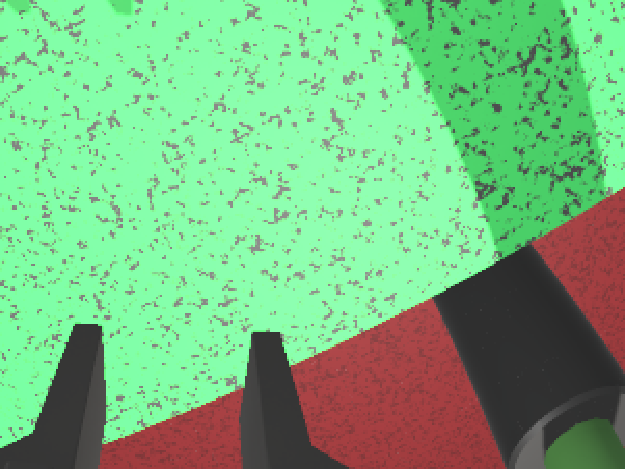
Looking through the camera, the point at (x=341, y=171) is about 22.2 cm away.
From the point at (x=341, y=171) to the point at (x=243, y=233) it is 4.5 cm.
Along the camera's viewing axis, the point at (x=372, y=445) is 138.9 cm out.
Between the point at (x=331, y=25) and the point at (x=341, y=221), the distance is 7.7 cm.
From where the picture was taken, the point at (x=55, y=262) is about 22.4 cm away.
